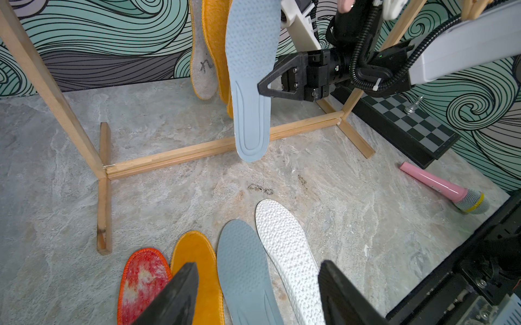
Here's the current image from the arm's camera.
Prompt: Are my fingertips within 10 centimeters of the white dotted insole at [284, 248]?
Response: No

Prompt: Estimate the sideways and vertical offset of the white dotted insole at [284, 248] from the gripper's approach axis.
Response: 5.0 centimeters to the right and 18.5 centimeters down

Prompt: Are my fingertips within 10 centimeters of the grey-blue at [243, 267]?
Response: No

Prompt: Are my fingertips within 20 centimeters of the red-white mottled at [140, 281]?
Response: No

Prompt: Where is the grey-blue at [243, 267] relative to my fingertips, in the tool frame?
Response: 2.3 centimeters to the left, 18.9 centimeters down and 13.5 centimeters forward

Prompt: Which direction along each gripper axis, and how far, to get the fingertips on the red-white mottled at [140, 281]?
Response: 17.2 centimeters to the left, 17.6 centimeters down and 10.5 centimeters forward

